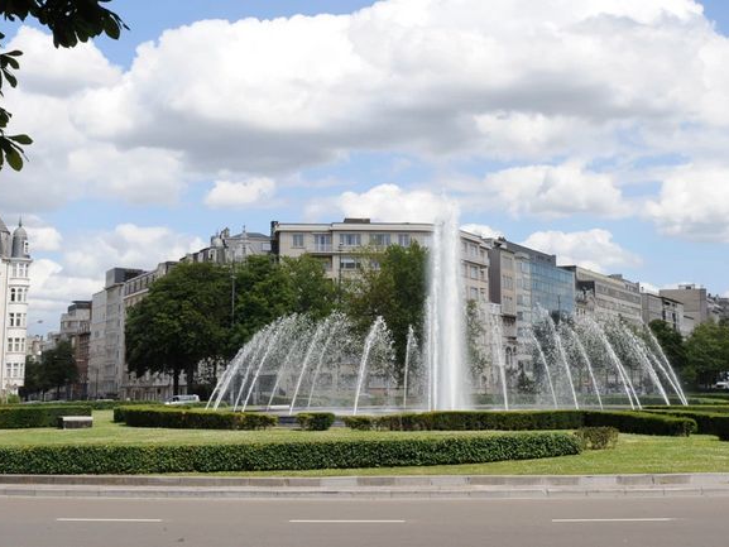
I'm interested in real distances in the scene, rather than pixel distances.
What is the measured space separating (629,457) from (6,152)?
19752 millimetres

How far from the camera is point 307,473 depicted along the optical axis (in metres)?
21.3

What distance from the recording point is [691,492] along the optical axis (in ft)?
62.5

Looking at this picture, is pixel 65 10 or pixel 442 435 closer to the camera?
pixel 65 10

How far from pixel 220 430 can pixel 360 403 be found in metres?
35.8

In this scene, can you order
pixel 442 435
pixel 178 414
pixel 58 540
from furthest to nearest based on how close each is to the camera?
1. pixel 178 414
2. pixel 442 435
3. pixel 58 540

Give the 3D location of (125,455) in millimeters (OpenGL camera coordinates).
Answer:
(-5479, -4176, -21354)

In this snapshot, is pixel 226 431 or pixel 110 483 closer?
pixel 110 483

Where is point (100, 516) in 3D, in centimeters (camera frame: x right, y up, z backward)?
(-456, -419, -1607)

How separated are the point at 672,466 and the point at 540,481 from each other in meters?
4.05

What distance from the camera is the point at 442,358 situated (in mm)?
41756

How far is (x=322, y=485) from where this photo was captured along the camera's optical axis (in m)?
19.7

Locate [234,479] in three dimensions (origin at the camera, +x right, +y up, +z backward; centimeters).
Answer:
(-278, -440, -1985)

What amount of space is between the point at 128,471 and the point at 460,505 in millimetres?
8275

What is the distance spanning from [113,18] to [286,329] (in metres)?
70.1

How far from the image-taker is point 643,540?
12.7 m

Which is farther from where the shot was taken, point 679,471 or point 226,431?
point 226,431

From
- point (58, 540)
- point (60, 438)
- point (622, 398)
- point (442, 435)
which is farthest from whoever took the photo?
point (622, 398)

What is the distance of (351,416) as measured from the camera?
3319 centimetres

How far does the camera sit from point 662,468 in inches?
834

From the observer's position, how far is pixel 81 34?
20.5ft

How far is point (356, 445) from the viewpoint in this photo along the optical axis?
22127 mm

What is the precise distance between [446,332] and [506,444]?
63.2 ft
